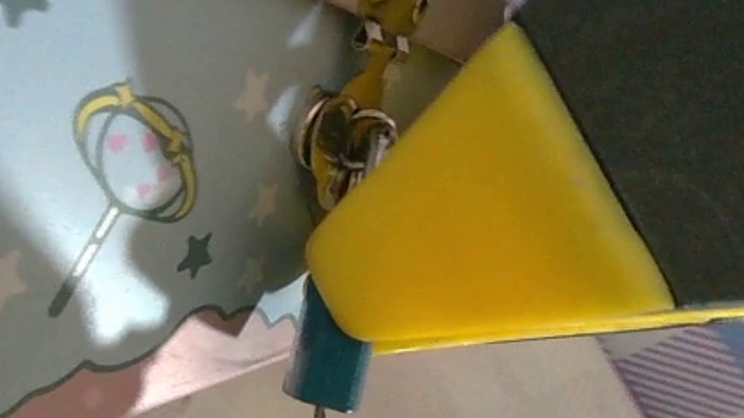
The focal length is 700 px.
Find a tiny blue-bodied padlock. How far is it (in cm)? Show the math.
Location: (328, 357)
Edge pixels: (297, 339), (371, 354)
Size in the image = √((371 − 297)² + (354 − 339)²) = 76 px
Real size ≈ 1.0 cm
Distance = focal length × real size ÷ size in the image = 700 × 1.0 ÷ 76 = 9.2 cm
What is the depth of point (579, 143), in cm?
7.3
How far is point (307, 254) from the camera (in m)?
0.089
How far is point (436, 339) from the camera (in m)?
0.086
